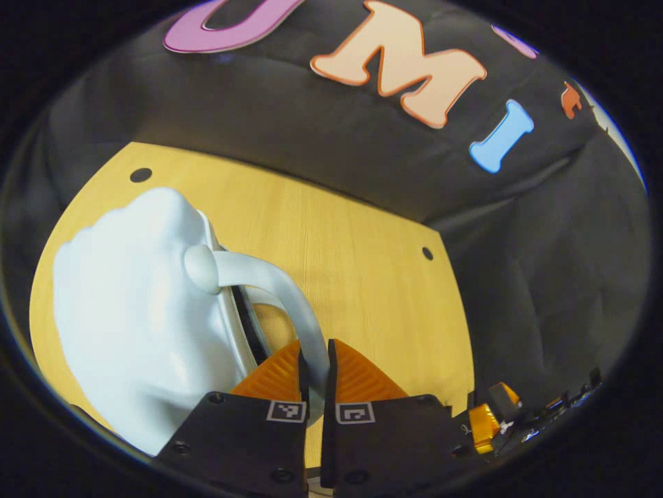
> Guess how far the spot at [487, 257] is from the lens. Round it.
65 cm
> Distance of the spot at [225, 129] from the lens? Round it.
40 cm
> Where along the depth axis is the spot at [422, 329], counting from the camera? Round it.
50 cm
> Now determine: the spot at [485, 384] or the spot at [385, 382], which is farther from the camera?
the spot at [485, 384]
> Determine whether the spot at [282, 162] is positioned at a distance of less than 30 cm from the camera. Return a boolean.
false
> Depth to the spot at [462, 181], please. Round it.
58 cm
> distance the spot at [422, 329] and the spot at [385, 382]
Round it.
49 cm
